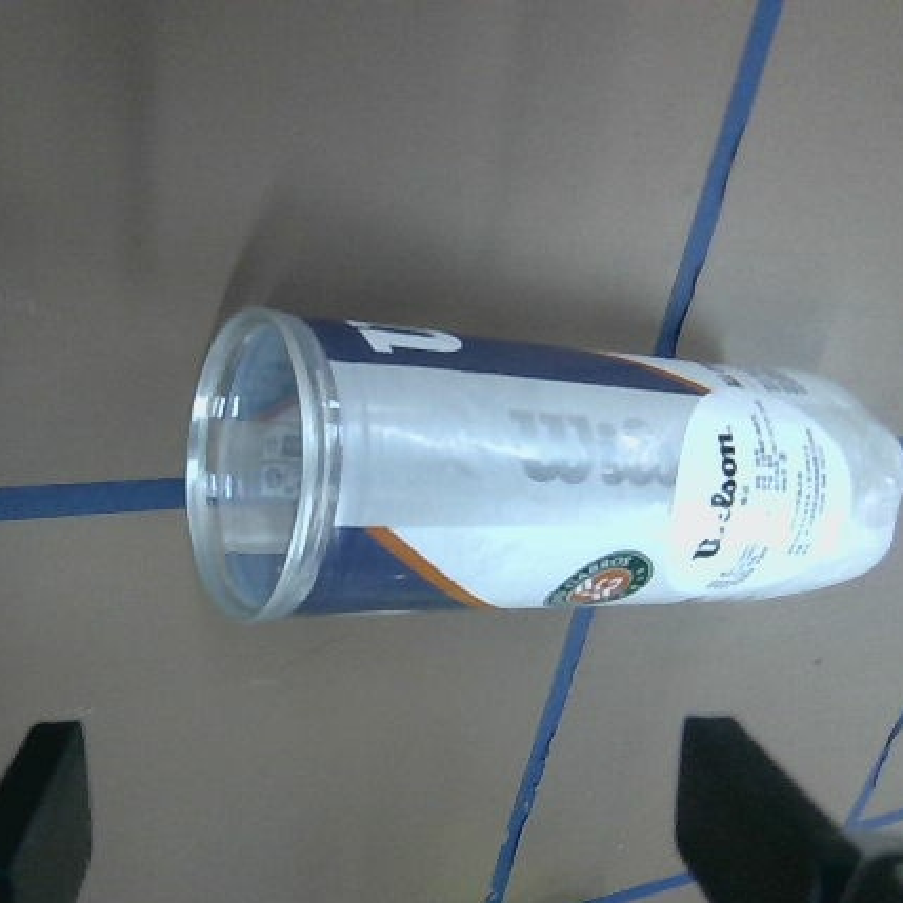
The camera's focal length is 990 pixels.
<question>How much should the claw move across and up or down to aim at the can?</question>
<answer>4.3cm to the right / 2.3cm up.</answer>
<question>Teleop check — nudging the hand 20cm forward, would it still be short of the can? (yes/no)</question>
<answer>No.</answer>
